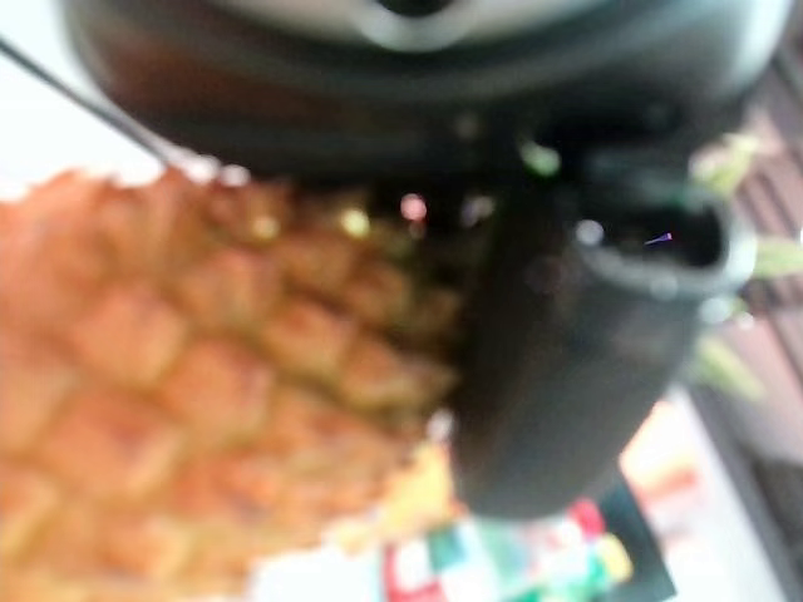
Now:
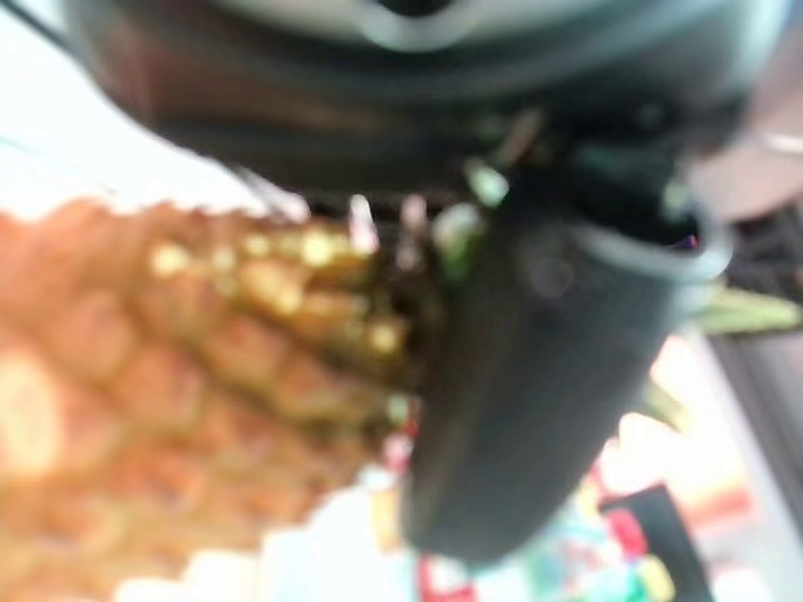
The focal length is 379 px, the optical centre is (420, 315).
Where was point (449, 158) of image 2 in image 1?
moved
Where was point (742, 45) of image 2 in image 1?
on the gripper
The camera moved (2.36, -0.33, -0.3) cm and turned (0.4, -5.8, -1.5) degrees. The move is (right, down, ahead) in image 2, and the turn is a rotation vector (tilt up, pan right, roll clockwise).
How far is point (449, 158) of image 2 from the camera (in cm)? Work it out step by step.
In image 1: it moved, so can't triangulate
Estimated depth ~ 5.6 cm
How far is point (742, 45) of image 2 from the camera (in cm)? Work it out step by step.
In image 1: it moves with the camera, so can't triangulate
Estimated depth ~ 4.4 cm
